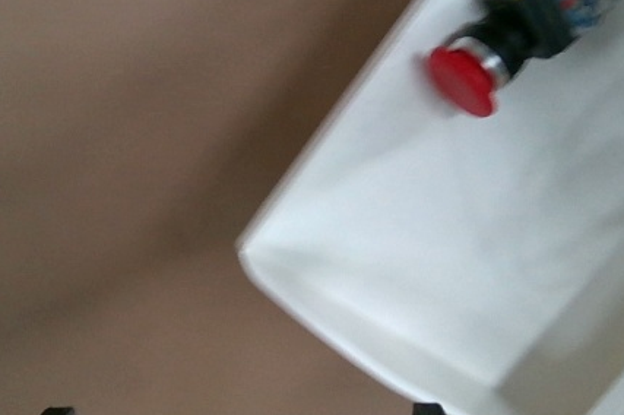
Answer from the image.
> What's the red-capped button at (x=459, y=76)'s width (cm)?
approx. 3.6 cm
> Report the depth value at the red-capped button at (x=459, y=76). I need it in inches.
approx. 9.5 in
